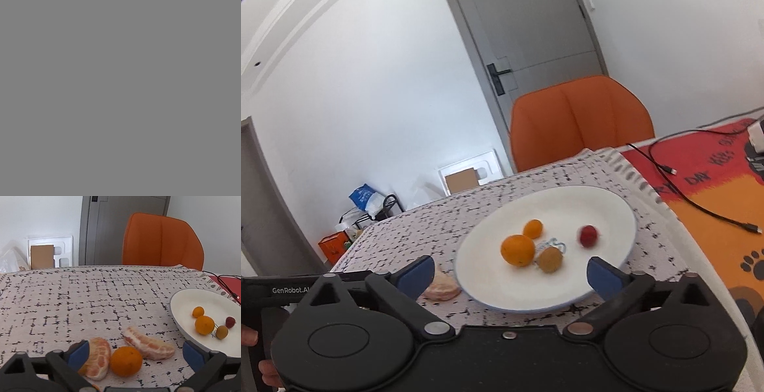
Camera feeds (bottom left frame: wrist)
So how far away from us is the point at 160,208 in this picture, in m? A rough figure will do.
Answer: 1.60 meters
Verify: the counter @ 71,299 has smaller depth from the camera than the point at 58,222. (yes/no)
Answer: yes
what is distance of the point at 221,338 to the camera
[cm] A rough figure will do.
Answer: 27 centimeters
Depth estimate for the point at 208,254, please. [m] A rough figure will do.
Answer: 1.13 meters
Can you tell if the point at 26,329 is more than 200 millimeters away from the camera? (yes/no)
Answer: yes
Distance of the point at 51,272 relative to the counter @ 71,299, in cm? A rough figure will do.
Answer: 15 centimeters
